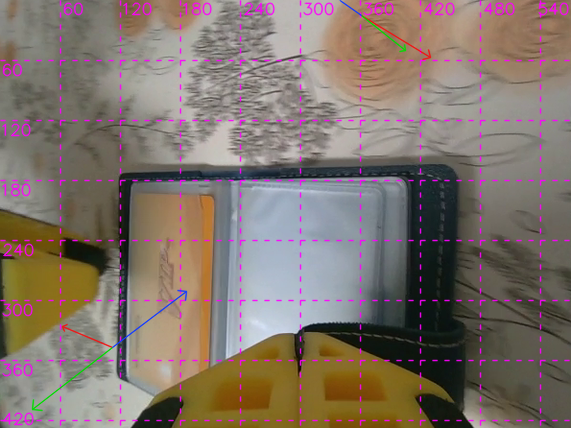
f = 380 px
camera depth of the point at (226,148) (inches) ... 6
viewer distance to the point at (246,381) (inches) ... 3
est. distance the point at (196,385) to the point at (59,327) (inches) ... 9
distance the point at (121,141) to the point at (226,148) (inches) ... 3
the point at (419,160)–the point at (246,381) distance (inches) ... 3
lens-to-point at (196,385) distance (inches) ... 3
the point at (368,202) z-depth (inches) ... 4
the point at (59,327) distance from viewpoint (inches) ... 10
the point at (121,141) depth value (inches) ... 8
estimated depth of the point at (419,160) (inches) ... 4
